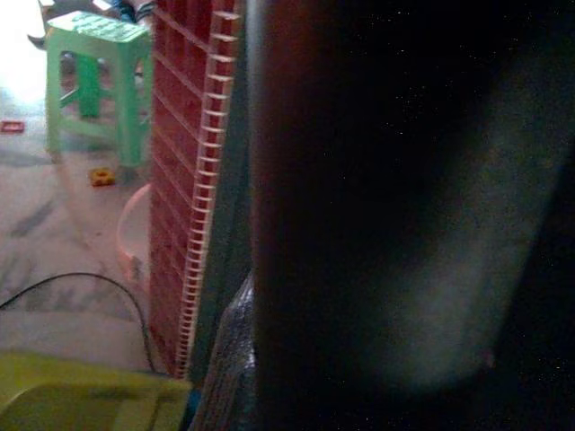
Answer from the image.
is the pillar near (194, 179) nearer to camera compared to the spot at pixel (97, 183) yes
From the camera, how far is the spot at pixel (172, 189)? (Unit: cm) 50.9 cm
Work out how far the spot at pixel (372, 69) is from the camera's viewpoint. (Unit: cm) 4.6 cm
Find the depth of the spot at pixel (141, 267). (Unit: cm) 91.5 cm
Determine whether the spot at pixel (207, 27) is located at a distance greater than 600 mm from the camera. no
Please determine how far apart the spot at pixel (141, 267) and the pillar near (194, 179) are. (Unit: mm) 561 mm
